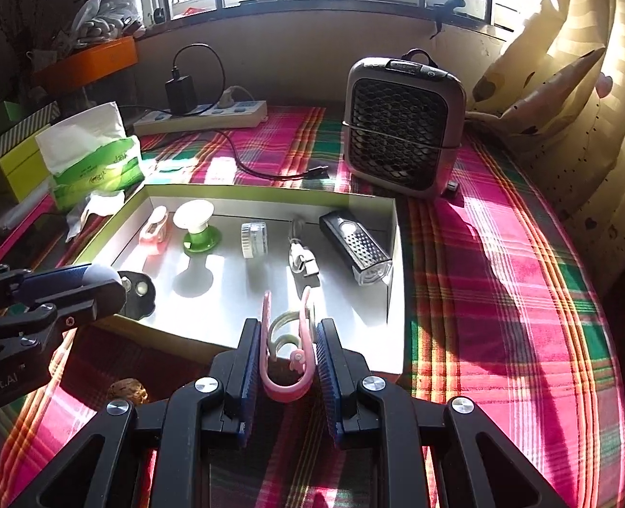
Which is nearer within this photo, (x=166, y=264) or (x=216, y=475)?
(x=216, y=475)

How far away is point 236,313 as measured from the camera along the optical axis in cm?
19.6

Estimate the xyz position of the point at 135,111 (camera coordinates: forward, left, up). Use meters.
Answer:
(0.575, 0.429, 0.357)

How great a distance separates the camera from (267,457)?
0.432 feet

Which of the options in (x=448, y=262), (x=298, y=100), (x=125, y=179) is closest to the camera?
(x=448, y=262)

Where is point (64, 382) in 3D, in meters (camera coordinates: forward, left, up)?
(0.145, 0.180, -0.097)

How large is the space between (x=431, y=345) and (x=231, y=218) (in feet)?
0.66

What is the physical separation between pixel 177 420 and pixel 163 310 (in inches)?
6.07

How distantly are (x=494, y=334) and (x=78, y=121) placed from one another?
496 millimetres

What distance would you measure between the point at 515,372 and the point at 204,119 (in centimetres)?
52.4

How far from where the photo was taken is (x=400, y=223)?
0.27 m

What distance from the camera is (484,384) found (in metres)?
0.16

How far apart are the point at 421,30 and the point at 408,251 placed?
47.1 centimetres

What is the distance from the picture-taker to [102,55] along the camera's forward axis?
0.39 meters

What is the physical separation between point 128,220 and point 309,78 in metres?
0.46

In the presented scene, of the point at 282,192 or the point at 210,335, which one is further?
the point at 282,192

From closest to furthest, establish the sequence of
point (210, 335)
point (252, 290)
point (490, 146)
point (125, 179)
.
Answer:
point (210, 335) → point (252, 290) → point (125, 179) → point (490, 146)

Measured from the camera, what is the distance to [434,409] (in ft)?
0.23

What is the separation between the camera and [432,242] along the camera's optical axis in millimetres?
247

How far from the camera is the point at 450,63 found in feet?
1.45

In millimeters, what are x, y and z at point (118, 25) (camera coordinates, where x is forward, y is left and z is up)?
(384, 399, 496)

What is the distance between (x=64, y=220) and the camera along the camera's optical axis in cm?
28.1

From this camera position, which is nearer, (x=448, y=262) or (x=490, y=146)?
(x=448, y=262)
